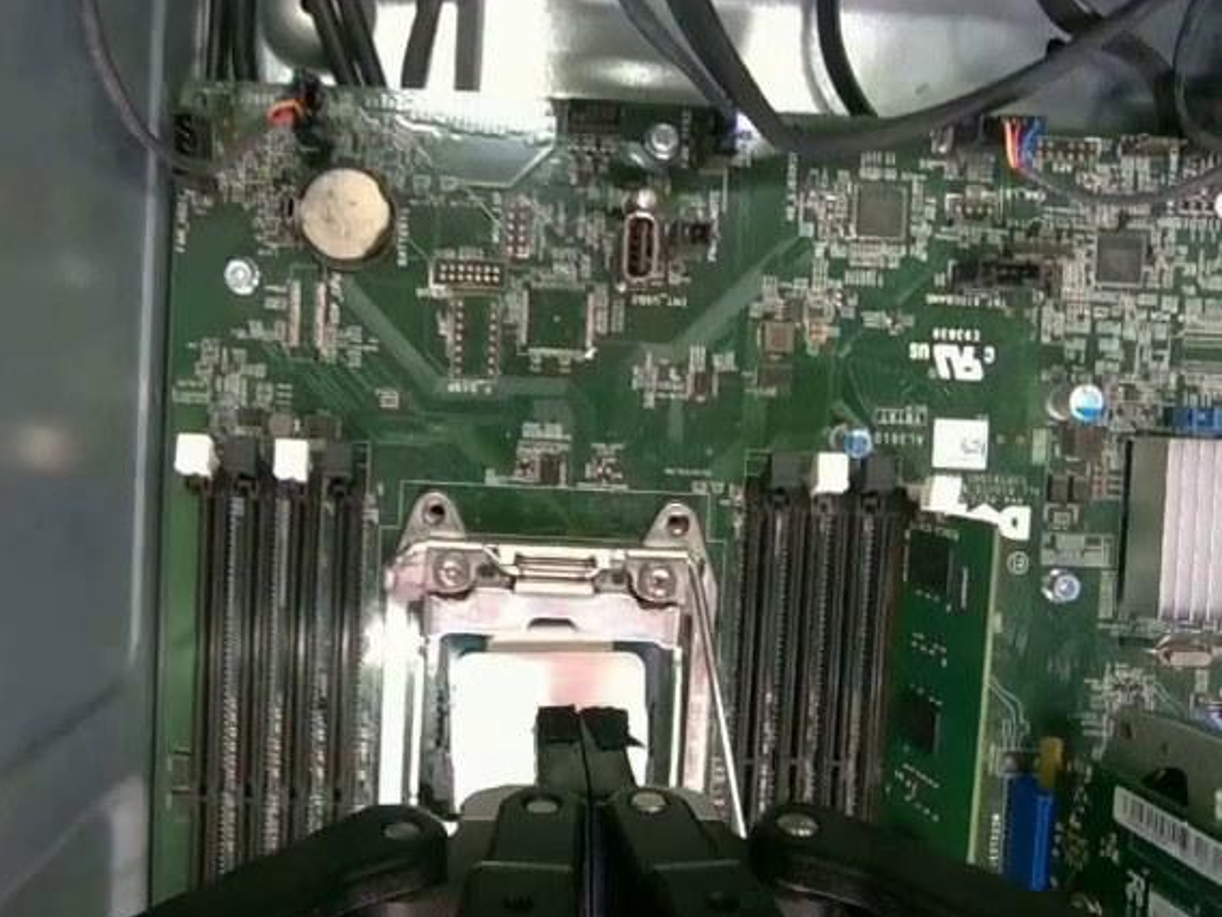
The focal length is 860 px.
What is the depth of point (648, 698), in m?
0.194
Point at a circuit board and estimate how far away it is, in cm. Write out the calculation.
Pixel: (607, 313)
Endpoints: (166, 494), (1130, 494)
Size in pixels = 1130 - 166 = 964 px
Actual size: about 22.6 cm
Distance = focal length * actual size / size in pixels = 860 * 22.6 / 964 = 20.2 cm
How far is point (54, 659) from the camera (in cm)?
15.7
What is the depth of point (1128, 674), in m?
0.202
